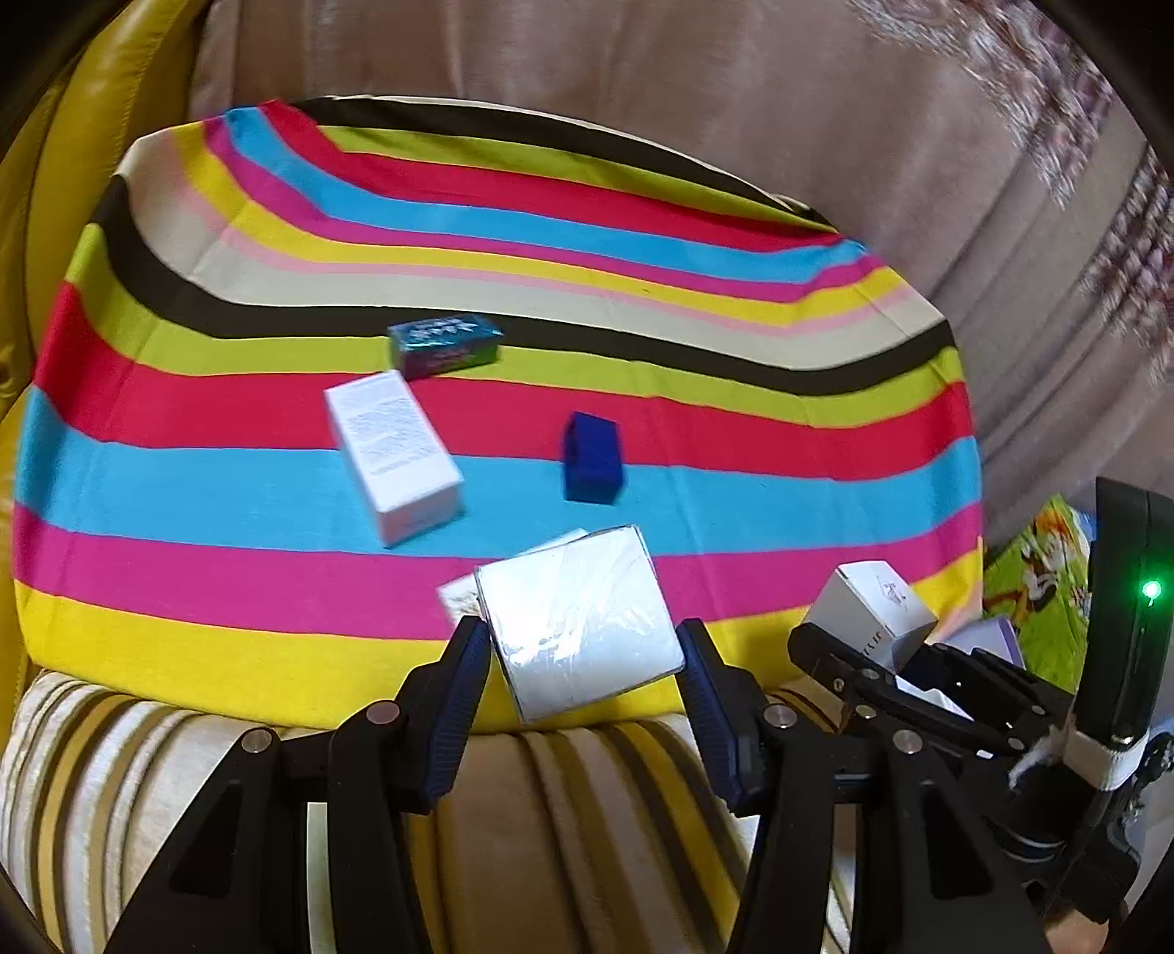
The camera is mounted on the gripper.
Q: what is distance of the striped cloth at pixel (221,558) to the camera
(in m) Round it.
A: 0.17m
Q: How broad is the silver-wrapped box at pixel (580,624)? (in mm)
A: 41mm
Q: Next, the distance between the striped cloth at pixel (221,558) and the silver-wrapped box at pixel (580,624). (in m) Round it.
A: 0.19m
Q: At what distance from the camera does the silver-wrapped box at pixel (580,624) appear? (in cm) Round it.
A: 10cm
